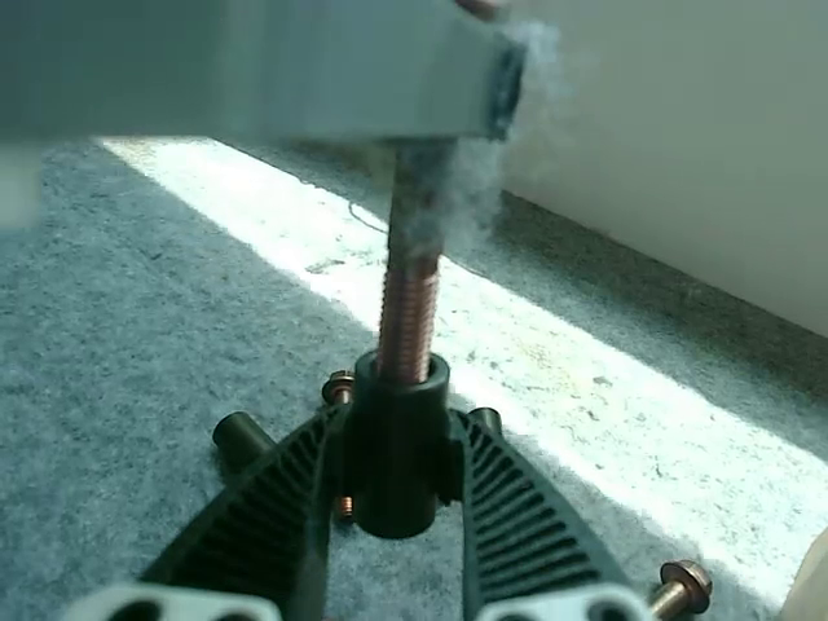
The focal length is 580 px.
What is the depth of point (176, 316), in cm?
31.7
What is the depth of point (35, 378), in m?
0.267
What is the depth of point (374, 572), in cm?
22.1
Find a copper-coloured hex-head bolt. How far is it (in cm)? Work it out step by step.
Position in the image: (686, 591)
Edge pixels: (659, 590), (712, 590)
Apparent size = 712 - 659 = 53 px
Physical size ≈ 1.9 cm
Distance from the camera = focal length × physical size / apparent size = 580 × 1.9 / 53 = 20.8 cm
